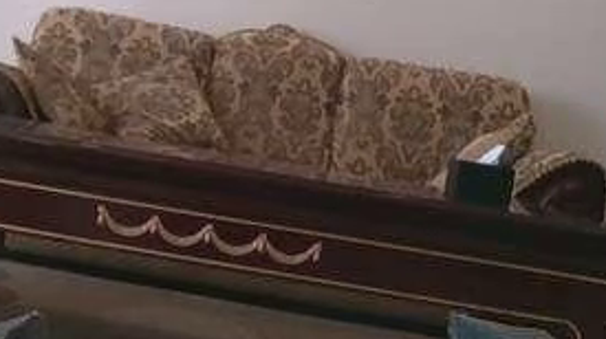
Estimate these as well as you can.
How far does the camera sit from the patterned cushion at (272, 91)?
Around 350.5 cm
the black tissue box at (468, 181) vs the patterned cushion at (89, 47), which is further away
The patterned cushion
